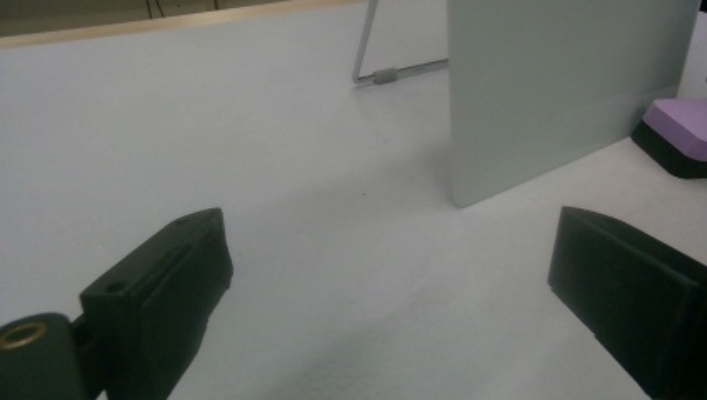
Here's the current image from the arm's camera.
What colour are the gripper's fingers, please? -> The gripper's fingers are a very dark, blackish colour.
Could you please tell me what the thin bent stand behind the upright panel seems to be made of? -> It seems to be made of metal wire.
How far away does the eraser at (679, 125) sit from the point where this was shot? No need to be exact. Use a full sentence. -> Relative to the camera, the eraser at (679, 125) sits at a depth of 218 millimeters.
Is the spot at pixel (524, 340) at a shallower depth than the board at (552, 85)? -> Yes
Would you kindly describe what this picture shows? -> Two dark gripper fingers reach over a white tabletop, where a pale upright panel with a thin stand behind it sits near a two-layered block that looks like an eraser.
